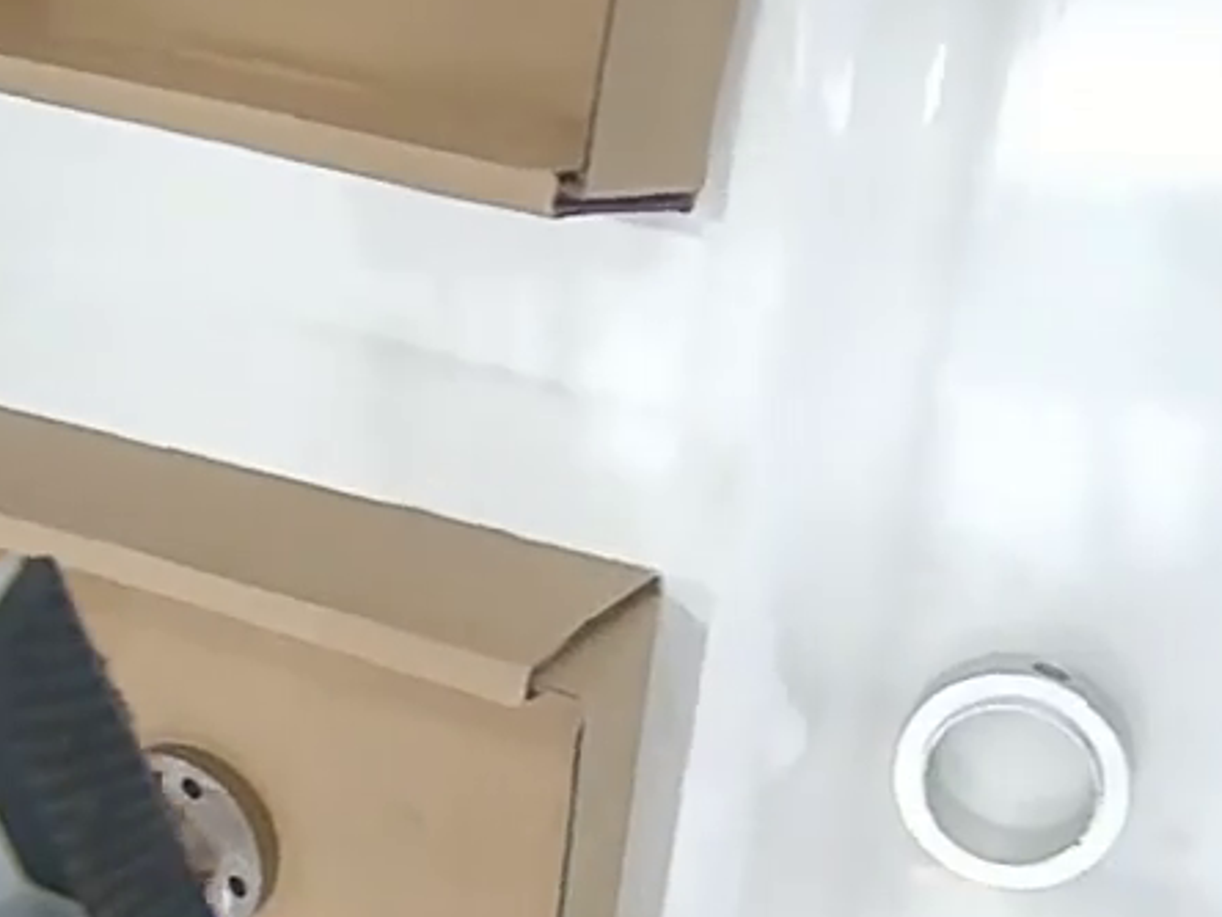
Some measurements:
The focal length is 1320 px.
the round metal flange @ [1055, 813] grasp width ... 4.9cm
